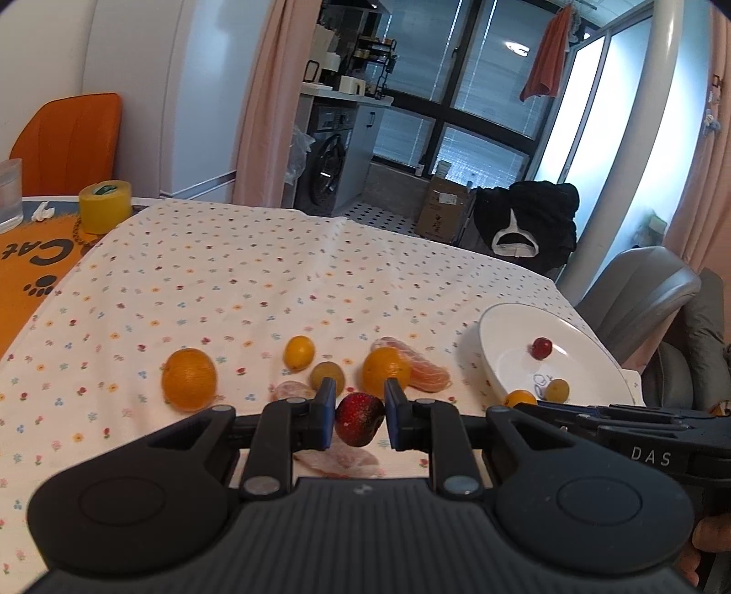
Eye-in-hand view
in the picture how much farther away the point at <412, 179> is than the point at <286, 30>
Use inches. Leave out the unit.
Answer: 70.0
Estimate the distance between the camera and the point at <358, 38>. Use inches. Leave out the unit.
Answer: 83.5
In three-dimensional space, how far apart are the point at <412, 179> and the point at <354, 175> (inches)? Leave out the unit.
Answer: 20.0
